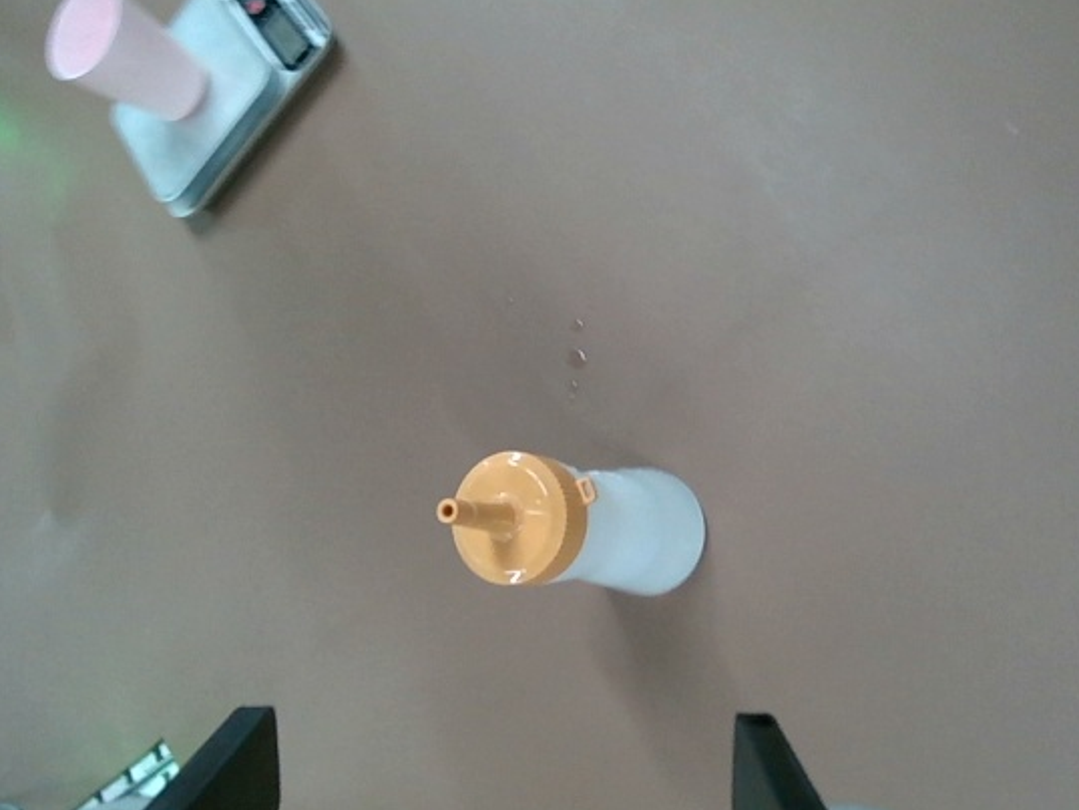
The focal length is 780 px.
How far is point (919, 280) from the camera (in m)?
0.40
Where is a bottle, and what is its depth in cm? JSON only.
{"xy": [597, 525], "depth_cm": 31.7}
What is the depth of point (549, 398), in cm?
48.6
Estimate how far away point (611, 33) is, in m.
0.50
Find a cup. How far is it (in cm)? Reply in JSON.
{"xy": [117, 49], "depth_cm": 54.7}
